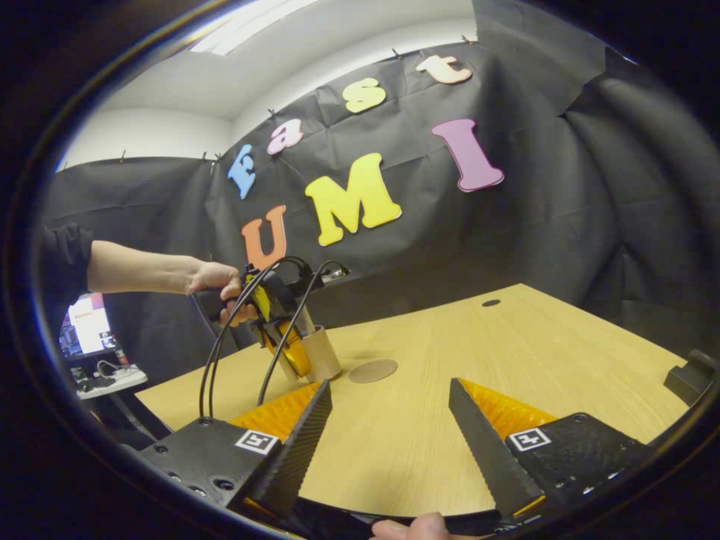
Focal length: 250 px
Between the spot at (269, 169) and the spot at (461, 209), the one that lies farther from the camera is the spot at (269, 169).
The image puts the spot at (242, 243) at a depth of 1177 mm.
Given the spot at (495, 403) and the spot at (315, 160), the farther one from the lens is the spot at (315, 160).
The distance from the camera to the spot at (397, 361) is 369 mm.
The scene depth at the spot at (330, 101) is 893 mm.
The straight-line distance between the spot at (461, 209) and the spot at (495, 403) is 653 mm.
